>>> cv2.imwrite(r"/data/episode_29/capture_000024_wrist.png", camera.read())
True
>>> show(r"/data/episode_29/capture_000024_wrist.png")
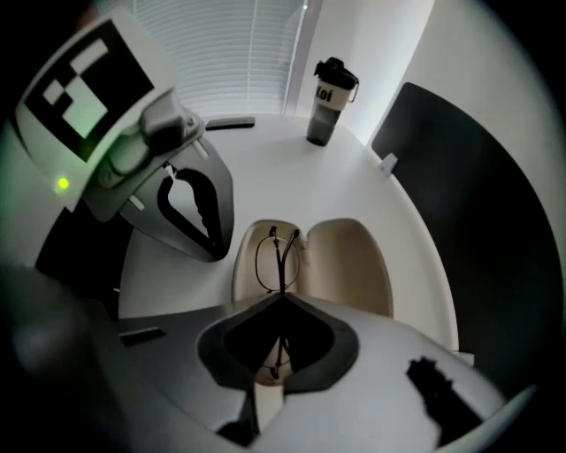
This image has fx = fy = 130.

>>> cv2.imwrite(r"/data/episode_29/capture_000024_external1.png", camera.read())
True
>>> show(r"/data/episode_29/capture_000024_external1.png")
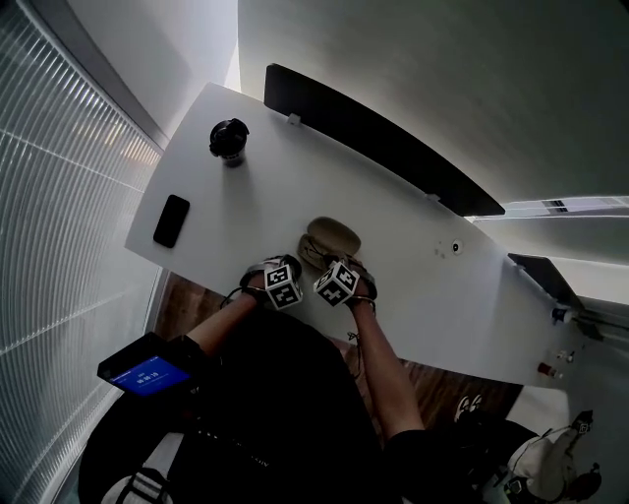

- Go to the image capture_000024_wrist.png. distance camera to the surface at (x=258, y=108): 426 mm
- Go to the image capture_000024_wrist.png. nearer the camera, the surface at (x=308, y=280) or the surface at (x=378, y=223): The surface at (x=308, y=280)
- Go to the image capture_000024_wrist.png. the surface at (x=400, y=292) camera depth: 162 mm
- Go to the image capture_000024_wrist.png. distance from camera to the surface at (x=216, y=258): 133 mm
